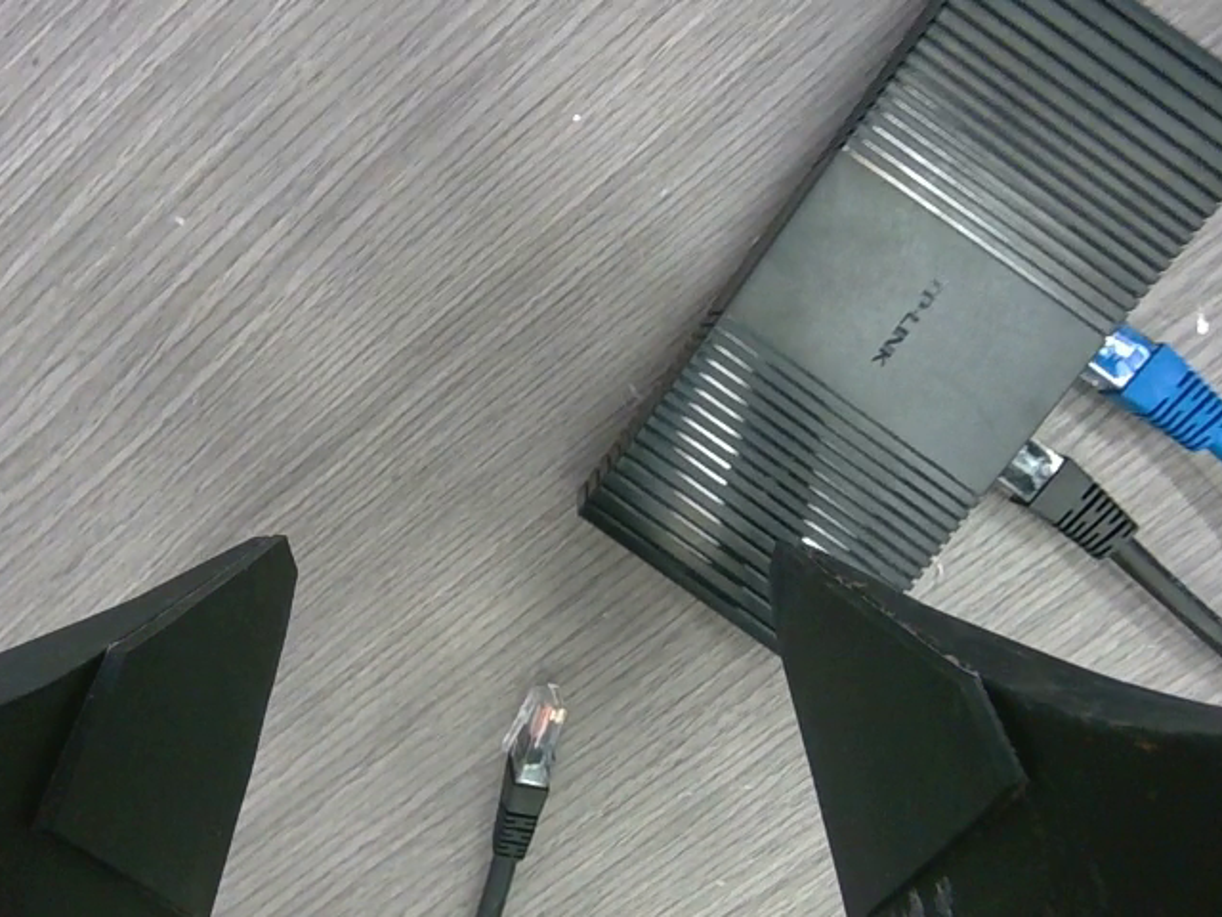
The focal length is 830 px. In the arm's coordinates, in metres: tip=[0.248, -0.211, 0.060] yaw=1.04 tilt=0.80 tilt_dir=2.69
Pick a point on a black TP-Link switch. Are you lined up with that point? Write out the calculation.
Black TP-Link switch: pixel (1035, 161)
Where the gripper would land, going straight down: (547, 520)
Offset right in the picture ≈ 0.095 m
Offset up in the picture ≈ 0.075 m
Picture right, in the arm's axes = (cos(yaw), sin(yaw)) = (cos(1.04), sin(1.04)) = (0.506, 0.862)
Picture up, in the arm's axes = (-sin(yaw), cos(yaw)) = (-0.862, 0.506)
Move = offset right × picture right + offset up × picture up = 0.095 × (0.506, 0.862) + 0.075 × (-0.862, 0.506) = (-0.017, 0.120) m
New position = tip + move = (0.248, -0.211) + (-0.017, 0.120) = (0.231, -0.091) m
Distance to move = √((-0.017)² + 0.120²) = 0.121 m
Lined up (within 0.02 m)? 0.121 ≥ 0.02, so no
